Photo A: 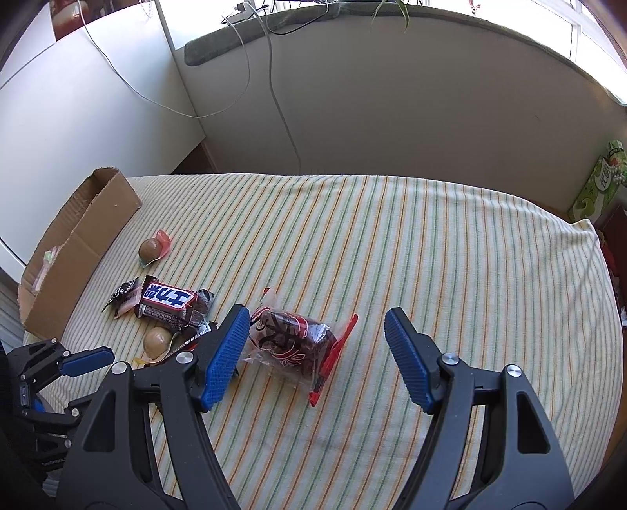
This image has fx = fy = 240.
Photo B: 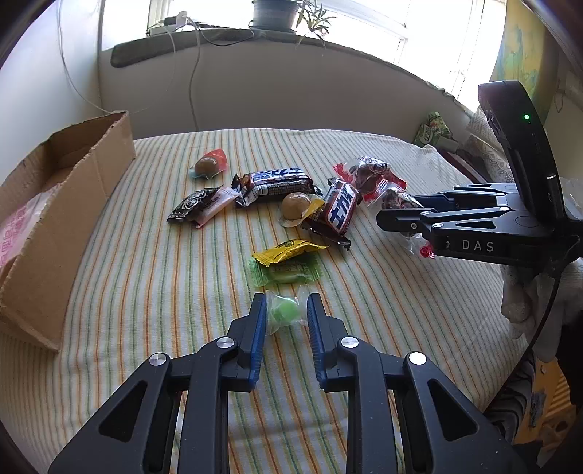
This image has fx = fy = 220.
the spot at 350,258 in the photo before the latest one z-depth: 17.4 cm
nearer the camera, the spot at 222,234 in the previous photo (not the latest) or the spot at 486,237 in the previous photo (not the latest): The spot at 486,237 in the previous photo (not the latest)
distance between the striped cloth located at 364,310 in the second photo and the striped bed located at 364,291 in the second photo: 1.5 cm
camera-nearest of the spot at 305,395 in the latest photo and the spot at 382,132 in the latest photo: The spot at 305,395 in the latest photo
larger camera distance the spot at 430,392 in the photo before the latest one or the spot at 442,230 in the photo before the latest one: The spot at 442,230 in the photo before the latest one
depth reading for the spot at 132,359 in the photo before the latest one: 14.7 cm
